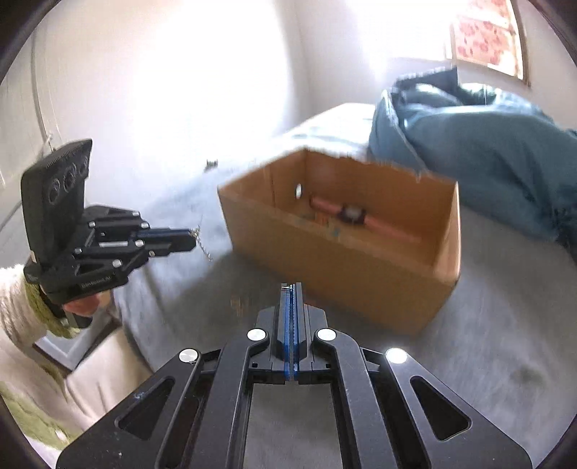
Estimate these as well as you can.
Measured from the camera, the farther of pixel <409, 159> and pixel <326, 259> is pixel <409, 159>.
From the viewpoint of this photo, pixel <135, 303> is 0.271 m away.
Pixel <227, 303> is farther from the camera than pixel <266, 369> by 0.207 m.
The distance separating pixel <372, 303> and pixel <326, 259> is roughly 0.070 m.
Looking at pixel <372, 303> and pixel <213, 205>, the camera sits closer to pixel <372, 303>.
